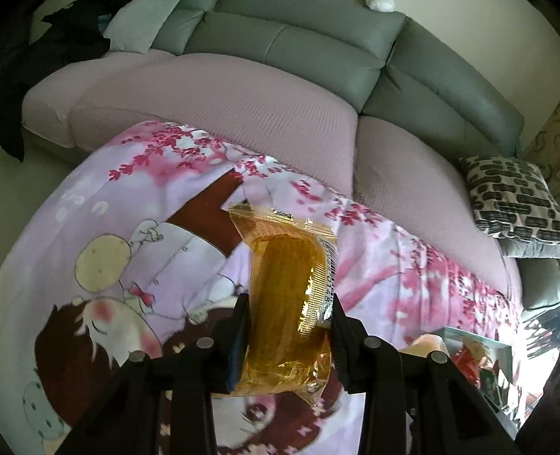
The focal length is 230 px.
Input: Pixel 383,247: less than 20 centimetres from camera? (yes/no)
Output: No.
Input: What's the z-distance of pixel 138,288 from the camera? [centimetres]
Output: 17.1 centimetres.
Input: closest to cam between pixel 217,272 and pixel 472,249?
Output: Pixel 217,272.
